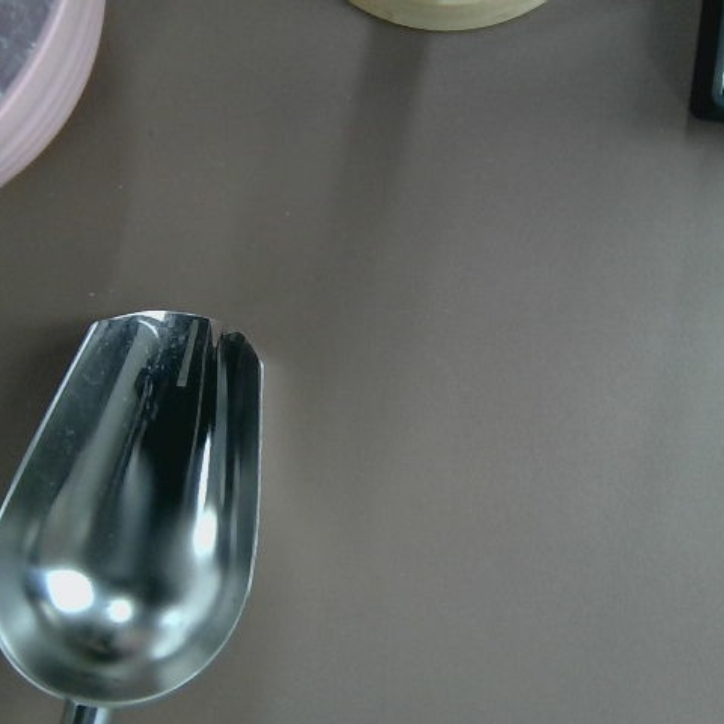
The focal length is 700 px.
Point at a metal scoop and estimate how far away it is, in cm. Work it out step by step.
Pixel: (130, 512)
Opposite edges: (19, 469), (252, 571)
Size in the image = √((252 − 19)² + (571 − 469)²) = 254 px
Actual size ≈ 9.5 cm
Distance = focal length × actual size ÷ size in the image = 700 × 9.5 ÷ 254 = 26.2 cm
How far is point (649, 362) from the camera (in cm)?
29.8
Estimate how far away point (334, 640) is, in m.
0.297
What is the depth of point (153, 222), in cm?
29.6
